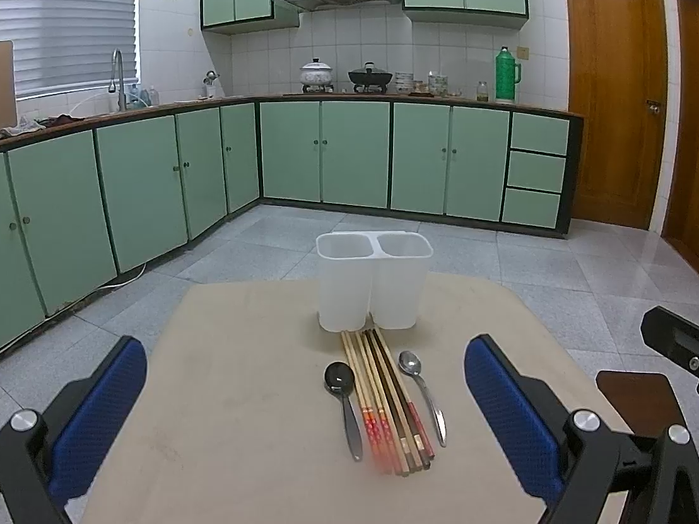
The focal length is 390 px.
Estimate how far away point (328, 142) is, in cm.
248.9
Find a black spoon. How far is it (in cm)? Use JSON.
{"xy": [342, 390], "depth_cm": 41.3}
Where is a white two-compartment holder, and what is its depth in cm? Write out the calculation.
Position in the image: (373, 281)
Edge pixels: (318, 281), (425, 281)
Size in pixels = 425 − 318 = 107 px
Actual size ≈ 14.2 cm
Distance = focal length × actual size / size in pixels = 390 × 14.2 / 107 = 51.8 cm
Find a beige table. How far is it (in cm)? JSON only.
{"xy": [241, 483], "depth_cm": 29.8}
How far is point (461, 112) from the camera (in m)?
2.077
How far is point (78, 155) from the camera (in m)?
1.356
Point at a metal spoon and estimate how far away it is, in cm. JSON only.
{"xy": [411, 364], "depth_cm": 44.5}
